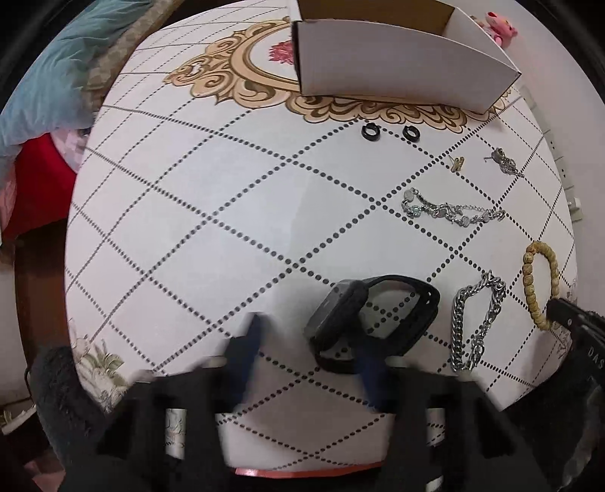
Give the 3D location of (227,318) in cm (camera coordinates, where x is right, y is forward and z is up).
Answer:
(-4.7, 13.2, -3.7)

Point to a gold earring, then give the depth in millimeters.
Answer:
(458, 164), 137 millimeters

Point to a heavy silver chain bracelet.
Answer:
(474, 322)

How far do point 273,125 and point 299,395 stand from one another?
18.1 cm

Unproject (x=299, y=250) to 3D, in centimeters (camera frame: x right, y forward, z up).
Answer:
(-0.3, 13.4, 0.4)

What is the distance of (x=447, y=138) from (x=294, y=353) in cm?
19.2

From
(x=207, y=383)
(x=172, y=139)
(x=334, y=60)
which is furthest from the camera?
(x=172, y=139)

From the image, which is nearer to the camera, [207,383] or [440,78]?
[207,383]

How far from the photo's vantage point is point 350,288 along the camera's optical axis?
0.10 metres

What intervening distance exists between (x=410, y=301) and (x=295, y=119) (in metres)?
0.14

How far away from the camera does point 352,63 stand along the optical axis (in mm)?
111

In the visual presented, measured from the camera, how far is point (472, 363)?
12.2 centimetres

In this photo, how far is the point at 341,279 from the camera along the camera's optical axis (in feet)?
0.43

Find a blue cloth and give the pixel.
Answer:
[45, 94]

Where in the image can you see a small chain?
[503,162]

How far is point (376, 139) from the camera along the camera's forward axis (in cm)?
14.1

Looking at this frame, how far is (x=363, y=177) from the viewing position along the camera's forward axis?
0.14 meters

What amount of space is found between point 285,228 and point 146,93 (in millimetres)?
223

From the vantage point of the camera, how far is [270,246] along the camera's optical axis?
135 mm

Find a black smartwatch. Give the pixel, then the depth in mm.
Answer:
[371, 318], 129 mm

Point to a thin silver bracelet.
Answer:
(449, 210)

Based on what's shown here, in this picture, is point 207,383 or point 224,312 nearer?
point 207,383

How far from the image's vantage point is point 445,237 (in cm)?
13.2
